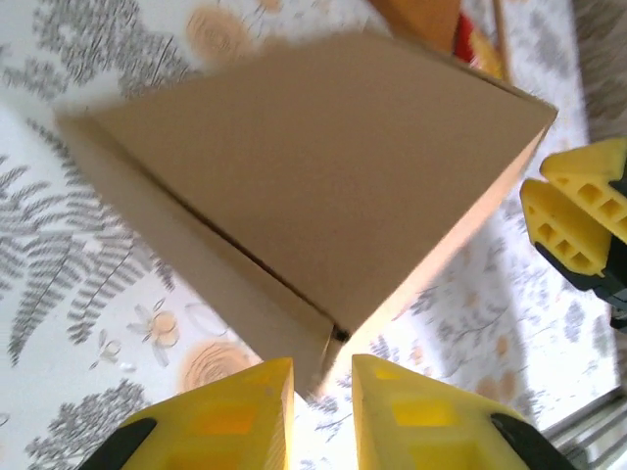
<question>sideways offset the box seen at [308, 181] vs gripper
Give it in cm.</question>
<answer>left 0.5cm</answer>
<question>What distance along the pointing axis separates the jaws from the box seen at [308, 181]?
Options: 12.7cm | 5.8cm</question>
<answer>5.8cm</answer>
